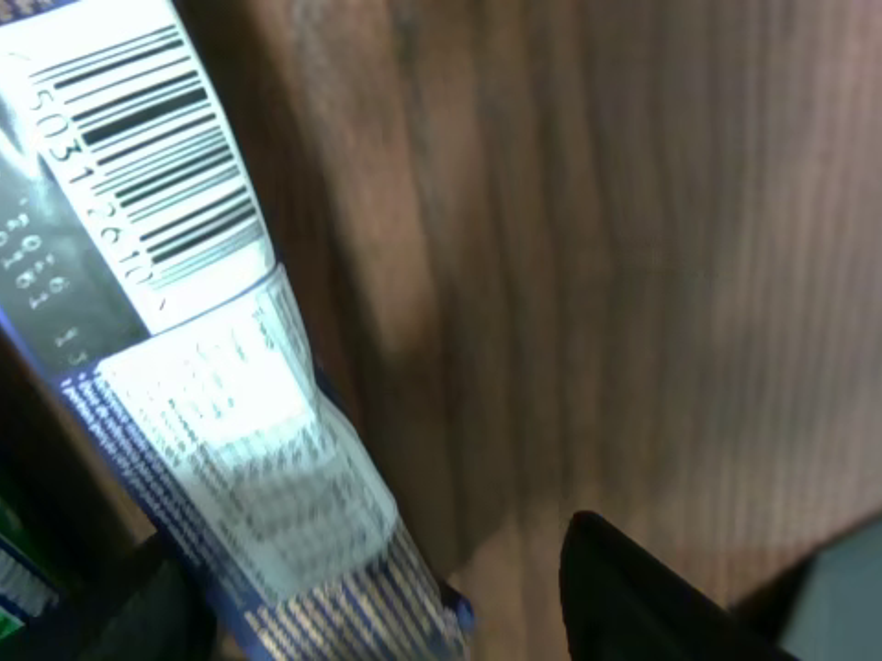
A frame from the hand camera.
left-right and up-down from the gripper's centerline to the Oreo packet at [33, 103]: Left: 3.1 cm, up: 6.7 cm
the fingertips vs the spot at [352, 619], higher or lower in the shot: Higher
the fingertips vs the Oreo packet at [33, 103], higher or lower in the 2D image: Lower
